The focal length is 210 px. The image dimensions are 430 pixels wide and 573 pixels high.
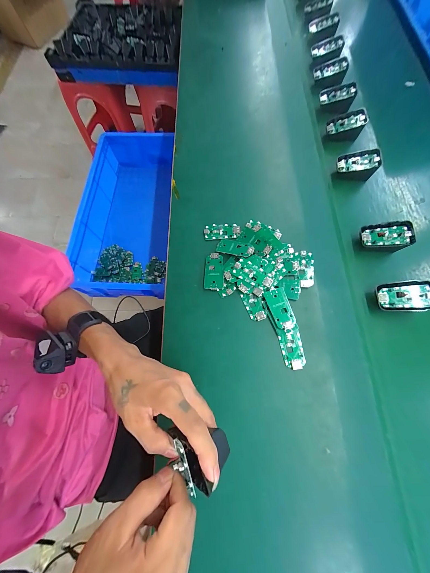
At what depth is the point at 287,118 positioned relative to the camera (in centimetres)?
49.5

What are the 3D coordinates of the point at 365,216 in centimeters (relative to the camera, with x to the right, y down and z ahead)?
(28.0, -12.9, 39.8)

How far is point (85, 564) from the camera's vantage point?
0.521ft

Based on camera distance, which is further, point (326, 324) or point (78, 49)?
point (78, 49)

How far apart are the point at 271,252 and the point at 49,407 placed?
0.428 m

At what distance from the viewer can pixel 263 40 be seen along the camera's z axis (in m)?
0.592

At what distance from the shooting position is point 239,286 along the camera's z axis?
34.1cm

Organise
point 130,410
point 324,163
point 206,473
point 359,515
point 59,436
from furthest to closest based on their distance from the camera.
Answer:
1. point 324,163
2. point 59,436
3. point 359,515
4. point 130,410
5. point 206,473

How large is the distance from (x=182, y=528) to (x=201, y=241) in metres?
0.353

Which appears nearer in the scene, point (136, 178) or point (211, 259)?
point (211, 259)

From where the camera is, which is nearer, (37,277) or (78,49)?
(37,277)

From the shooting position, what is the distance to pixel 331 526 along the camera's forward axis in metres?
0.246

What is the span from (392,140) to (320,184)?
11.31 inches

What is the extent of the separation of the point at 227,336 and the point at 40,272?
0.956ft

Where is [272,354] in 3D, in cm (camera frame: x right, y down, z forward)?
(8.6, 10.1, 31.4)

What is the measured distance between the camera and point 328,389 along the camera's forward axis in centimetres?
28.9

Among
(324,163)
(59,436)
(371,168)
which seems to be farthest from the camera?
(324,163)

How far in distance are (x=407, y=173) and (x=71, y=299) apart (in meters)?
0.836

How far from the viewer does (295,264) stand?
35.2 cm

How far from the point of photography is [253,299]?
0.341 metres

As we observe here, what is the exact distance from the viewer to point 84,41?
3.094 feet

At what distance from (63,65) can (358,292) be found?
147.9 cm

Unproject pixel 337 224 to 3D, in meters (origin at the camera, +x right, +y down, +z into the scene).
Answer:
(0.235, -0.118, 0.410)
